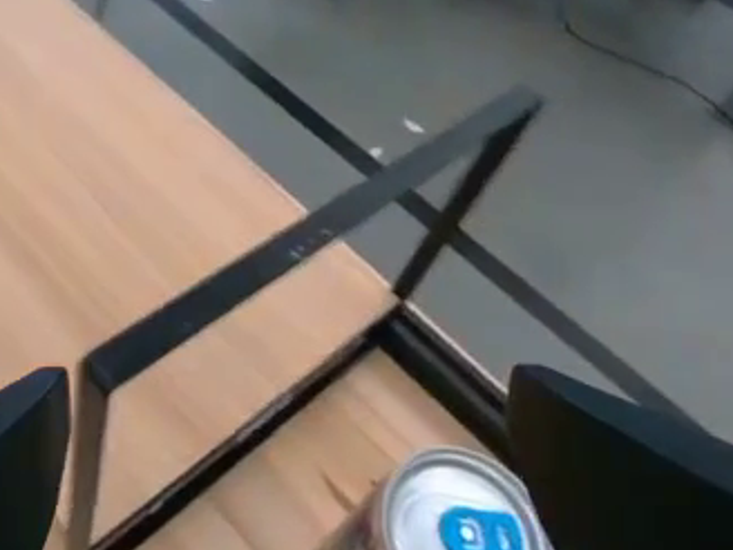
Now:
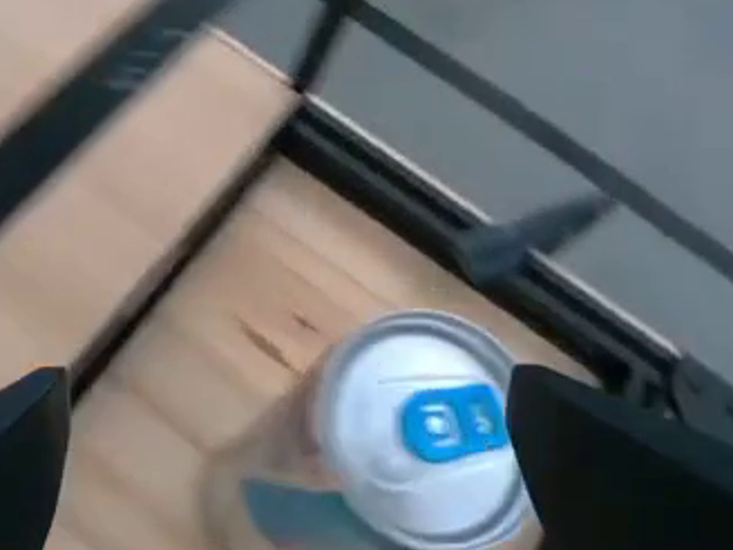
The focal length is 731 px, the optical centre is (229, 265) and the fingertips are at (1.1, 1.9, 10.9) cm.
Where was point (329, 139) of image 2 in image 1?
[418, 338]
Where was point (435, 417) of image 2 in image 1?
[467, 528]
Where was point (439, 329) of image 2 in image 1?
[468, 464]
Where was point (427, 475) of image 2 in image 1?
out of view
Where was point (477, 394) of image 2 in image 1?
[499, 518]
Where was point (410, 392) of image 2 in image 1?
[447, 506]
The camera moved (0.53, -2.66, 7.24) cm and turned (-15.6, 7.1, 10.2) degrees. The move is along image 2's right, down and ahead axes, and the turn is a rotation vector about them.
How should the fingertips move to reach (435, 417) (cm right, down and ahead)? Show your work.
Match in image 1: (467, 528)
Lens distortion: small
Corrected for the turn = (467, 528) rotated by (15.6, -7.1, -10.2) degrees = (383, 280)
Parallax in y = 280 - 417 = -137 px
Pixels from centre = 280 - 265 = 15 px
Depth = (focal length * move down - pixels from centre * move ahead) / parallax = (731 * (-2.66) - 15 * 7.24) / (-137) = (-1944.46 - 108.6) / (-137) = -2053.06 / (-137) = 15.0 cm
Right of the camera = (x - centre x) * depth / focal length = (435 - 229) * 15.0 / 731 = 4.2 cm
Down from the camera = (y - centre y) * depth / focal length = (417 - 265) * 15.0 / 731 = 3.1 cm
Offset = (right, down, depth) - fingertips = (4.2, 3.1, 15.0) - (1.1, 1.9, 10.9) = (3.1, 1.2, 4.1) cm
If I closed now, would that point be between the fingertips? no
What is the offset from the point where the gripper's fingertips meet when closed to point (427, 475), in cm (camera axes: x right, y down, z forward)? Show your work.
Match in image 1: out of view, so can't triangulate
Estimated depth ≈ 14.9 cm
Right of the camera = (x - centre x) * depth / focal length = (427 - 229) * 14.9 / 731 = 4.0 cm
Down from the camera = (y - centre y) * depth / focal length = (475 - 265) * 14.9 / 731 = 4.3 cm
Offset = (right, down, depth) - fingertips = (4.0, 4.3, 14.9) - (1.1, 1.9, 10.9) = (2.9, 2.4, 4.0) cm
If I closed now, would that point be between the fingertips? no
